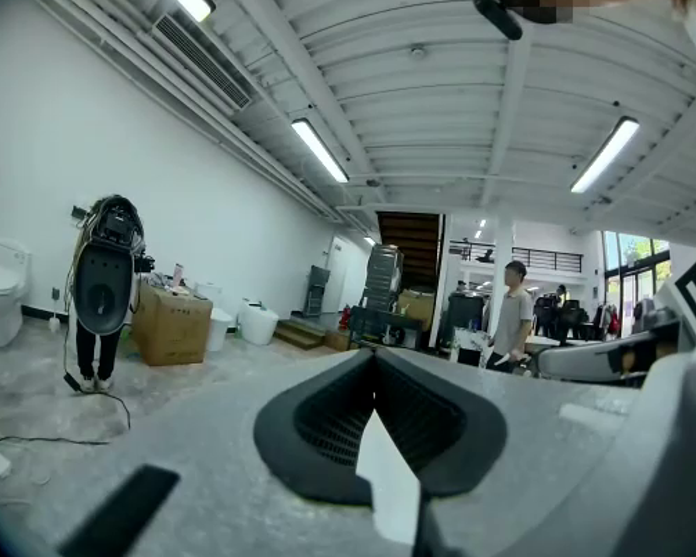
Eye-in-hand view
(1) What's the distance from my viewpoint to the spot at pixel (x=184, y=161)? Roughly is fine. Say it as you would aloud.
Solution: one hundred ninety-four centimetres
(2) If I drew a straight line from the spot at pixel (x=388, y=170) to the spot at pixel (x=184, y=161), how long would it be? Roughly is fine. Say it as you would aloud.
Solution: two hundred seventy-seven centimetres
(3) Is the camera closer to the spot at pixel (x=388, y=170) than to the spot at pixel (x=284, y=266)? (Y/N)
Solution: Y
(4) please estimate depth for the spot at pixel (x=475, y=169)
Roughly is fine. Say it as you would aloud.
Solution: two hundred nineteen centimetres
